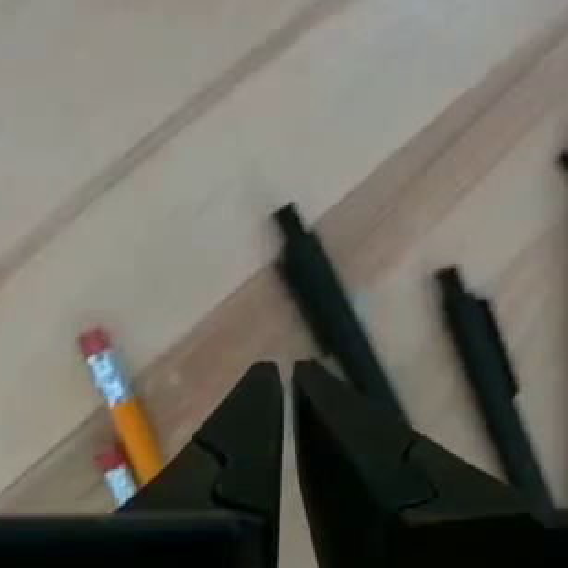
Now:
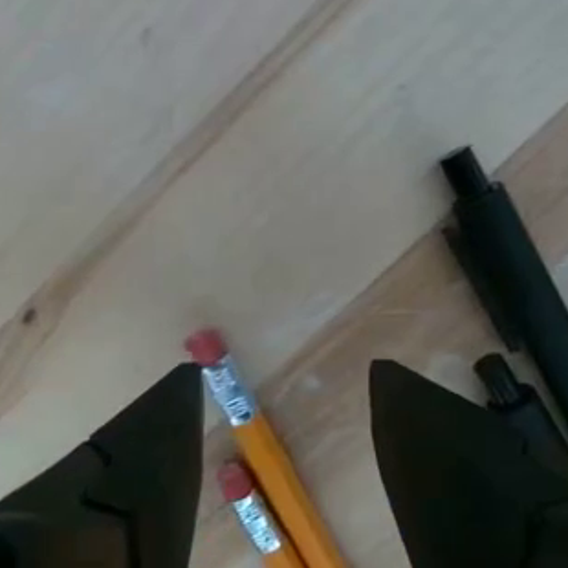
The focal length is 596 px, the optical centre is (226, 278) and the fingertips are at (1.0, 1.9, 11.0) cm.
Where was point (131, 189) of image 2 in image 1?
[41, 218]
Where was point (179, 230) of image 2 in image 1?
[78, 250]
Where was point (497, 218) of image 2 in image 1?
[314, 257]
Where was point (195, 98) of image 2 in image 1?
[97, 155]
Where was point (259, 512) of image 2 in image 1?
[127, 482]
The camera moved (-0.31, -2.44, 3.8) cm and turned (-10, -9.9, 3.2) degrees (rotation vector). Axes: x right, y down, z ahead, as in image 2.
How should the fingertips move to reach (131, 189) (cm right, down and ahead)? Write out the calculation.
In image 1: (41, 218)
Lens distortion: small
Without the rotation = (41, 218) rotated by (10, 9.9, -3.2) degrees = (139, 122)
Parallax in y = 122 - 189 = -67 px
Pixels from centre = 122 - 278 = -156 px
Depth = (focal length * move down - pixels from centre * move ahead) / parallax = (596 * (-2.44) - (-156) * 3.8) / (-67) = (-1454.24 - (-592.8)) / (-67) = -861.44 / (-67) = 12.9 cm
Right of the camera = (x - centre x) * depth / focal length = (131 - 226) * 12.9 / 596 = -2.1 cm
Down from the camera = (y - centre y) * depth / focal length = (189 - 278) * 12.9 / 596 = -1.9 cm
Offset = (right, down, depth) - fingertips = (-2.1, -1.9, 12.9) - (1.0, 1.9, 11.0) = (-3.1, -3.8, 1.9) cm
Is that point where the fingertips would close? no
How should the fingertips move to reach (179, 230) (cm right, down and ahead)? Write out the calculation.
In image 1: (78, 250)
Lens distortion: small
Without the rotation = (78, 250) rotated by (10, 9.9, -3.2) degrees = (178, 151)
Parallax in y = 151 - 230 = -79 px
Pixels from centre = 151 - 278 = -127 px
Depth = (focal length * move down - pixels from centre * move ahead) / parallax = (596 * (-2.44) - (-127) * 3.8) / (-79) = (-1454.24 - (-482.6)) / (-79) = -971.64 / (-79) = 12.3 cm
Right of the camera = (x - centre x) * depth / focal length = (179 - 226) * 12.3 / 596 = -1.0 cm
Down from the camera = (y - centre y) * depth / focal length = (230 - 278) * 12.3 / 596 = -1.0 cm
Offset = (right, down, depth) - fingertips = (-1.0, -1.0, 12.3) - (1.0, 1.9, 11.0) = (-2.0, -2.9, 1.3) cm
Is that point where the fingertips would close? no
